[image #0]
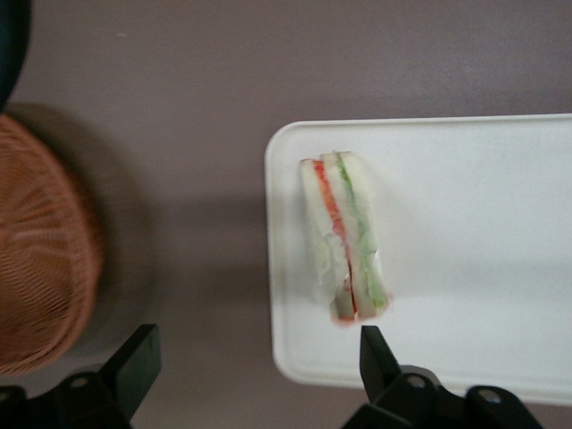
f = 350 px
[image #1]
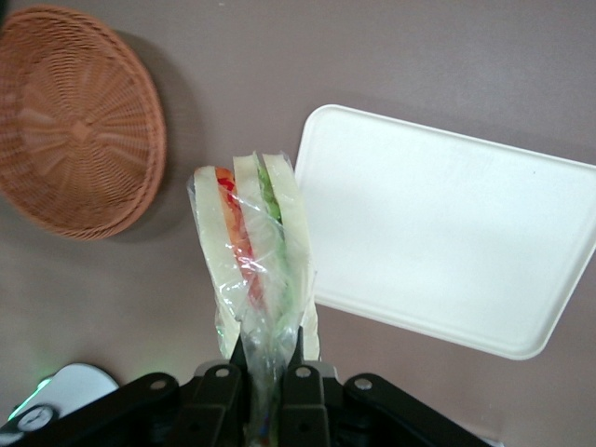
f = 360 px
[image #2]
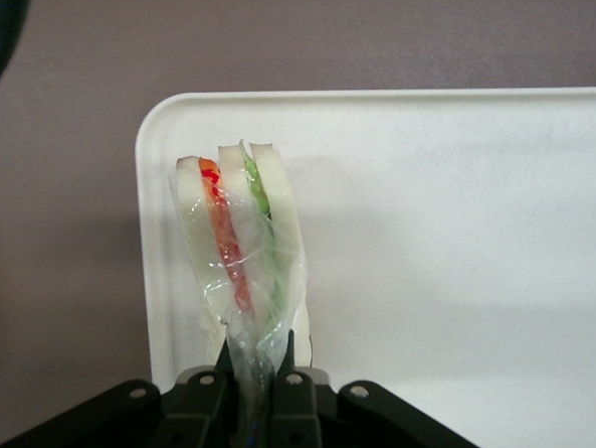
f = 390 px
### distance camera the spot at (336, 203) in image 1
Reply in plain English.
That's 48.0 cm.

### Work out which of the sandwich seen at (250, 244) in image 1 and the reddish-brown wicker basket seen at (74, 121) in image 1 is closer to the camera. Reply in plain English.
That's the sandwich.

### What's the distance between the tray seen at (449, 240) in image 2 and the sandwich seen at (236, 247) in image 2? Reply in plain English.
I get 13.7 cm.

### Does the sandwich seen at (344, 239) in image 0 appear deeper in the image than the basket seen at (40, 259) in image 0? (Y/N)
N

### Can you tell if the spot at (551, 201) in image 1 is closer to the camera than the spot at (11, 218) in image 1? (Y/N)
Y

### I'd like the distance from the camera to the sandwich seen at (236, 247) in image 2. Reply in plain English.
About 15.0 cm from the camera.

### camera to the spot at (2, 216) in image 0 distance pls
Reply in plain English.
That's 37.3 cm.

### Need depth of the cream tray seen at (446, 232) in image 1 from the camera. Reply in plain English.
The depth is 46.6 cm.

